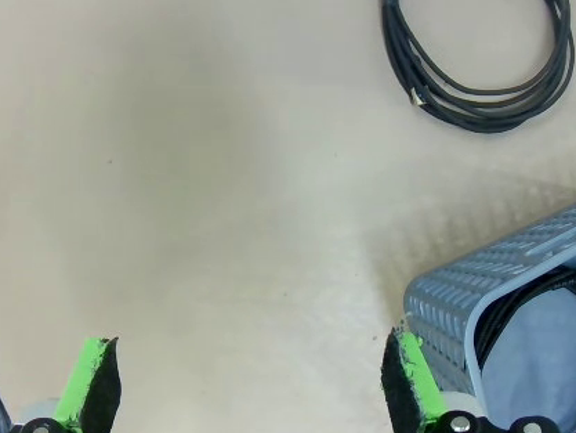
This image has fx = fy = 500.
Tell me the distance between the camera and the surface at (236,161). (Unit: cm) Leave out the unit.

33.2

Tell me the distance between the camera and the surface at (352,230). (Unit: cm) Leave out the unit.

34.0

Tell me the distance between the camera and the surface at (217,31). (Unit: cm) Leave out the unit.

32.9

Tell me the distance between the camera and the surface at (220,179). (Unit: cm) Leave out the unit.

33.1

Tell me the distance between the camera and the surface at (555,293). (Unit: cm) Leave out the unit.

35.1

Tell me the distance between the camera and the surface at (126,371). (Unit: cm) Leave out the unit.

32.7

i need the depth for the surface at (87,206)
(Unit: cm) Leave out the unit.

32.3

